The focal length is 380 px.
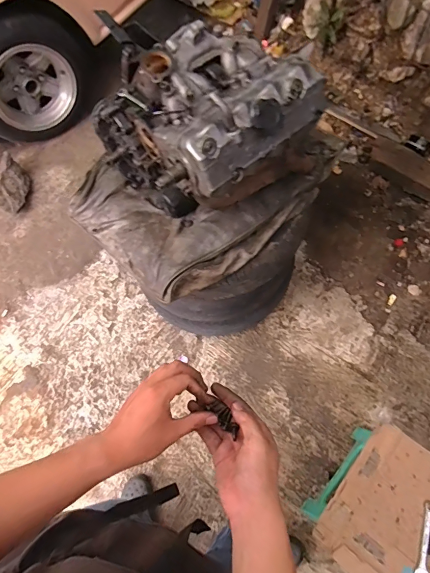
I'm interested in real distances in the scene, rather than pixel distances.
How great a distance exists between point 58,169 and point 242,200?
1.14 metres

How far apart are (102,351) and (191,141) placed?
97.3cm

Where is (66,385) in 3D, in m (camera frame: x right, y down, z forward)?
(-0.540, 0.360, 1.380)

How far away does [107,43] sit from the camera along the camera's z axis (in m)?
1.63

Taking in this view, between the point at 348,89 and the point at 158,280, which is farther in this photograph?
the point at 348,89

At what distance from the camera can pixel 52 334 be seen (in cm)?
144.9

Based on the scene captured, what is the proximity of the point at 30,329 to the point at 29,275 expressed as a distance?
211 millimetres

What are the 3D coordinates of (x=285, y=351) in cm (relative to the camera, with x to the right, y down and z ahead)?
(25.3, 23.4, 137.0)

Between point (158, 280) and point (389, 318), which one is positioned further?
point (389, 318)

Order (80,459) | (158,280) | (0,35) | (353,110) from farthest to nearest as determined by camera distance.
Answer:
1. (353,110)
2. (0,35)
3. (158,280)
4. (80,459)

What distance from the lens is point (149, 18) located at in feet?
6.76

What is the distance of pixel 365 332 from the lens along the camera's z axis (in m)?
1.36

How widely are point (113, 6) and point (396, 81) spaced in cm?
118.6

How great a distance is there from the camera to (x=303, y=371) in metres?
1.34

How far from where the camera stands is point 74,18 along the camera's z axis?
1.47 metres

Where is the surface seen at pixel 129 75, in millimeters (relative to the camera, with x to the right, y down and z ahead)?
(-224, -552, 996)

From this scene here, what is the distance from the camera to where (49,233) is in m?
1.60

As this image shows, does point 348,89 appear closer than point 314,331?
No

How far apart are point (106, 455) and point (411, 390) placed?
1159 mm

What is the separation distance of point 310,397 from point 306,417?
0.227 feet

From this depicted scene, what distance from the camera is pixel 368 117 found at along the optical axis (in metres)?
1.56

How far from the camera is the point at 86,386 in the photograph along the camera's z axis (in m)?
1.38

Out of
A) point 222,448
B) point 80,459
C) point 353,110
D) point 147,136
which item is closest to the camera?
point 80,459
